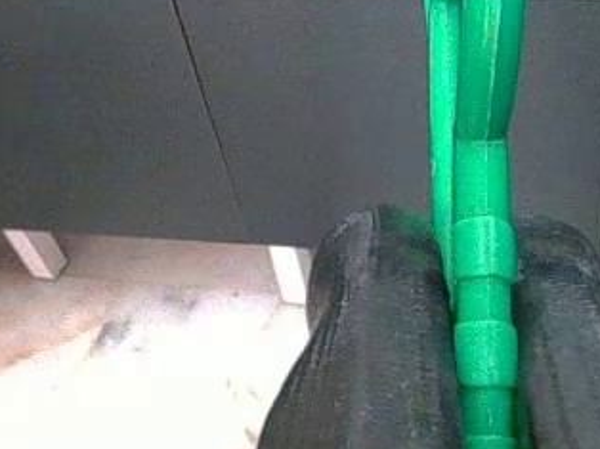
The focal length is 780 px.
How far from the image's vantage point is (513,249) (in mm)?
74

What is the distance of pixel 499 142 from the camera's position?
0.079 meters

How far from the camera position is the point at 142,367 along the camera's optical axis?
1046 mm

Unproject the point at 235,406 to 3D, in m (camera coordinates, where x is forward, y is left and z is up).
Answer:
(0.981, 0.077, -0.223)

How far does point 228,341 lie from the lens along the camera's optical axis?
1049 mm

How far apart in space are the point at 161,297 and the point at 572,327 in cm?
108.3

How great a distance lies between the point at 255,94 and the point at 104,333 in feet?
1.703

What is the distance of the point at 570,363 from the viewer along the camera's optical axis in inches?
2.44

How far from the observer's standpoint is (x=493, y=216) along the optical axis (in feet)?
0.244

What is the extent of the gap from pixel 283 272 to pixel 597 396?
967 mm

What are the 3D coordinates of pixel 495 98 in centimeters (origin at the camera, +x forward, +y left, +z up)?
(7.7, -2.0, 1.3)

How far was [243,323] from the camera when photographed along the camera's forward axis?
1.064 meters

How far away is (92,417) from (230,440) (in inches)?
7.19

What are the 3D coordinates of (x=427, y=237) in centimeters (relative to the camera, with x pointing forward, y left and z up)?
(8.1, -1.3, -0.1)

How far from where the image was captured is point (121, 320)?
1.108 meters

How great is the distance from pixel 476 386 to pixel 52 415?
1031 millimetres

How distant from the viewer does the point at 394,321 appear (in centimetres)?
6.7
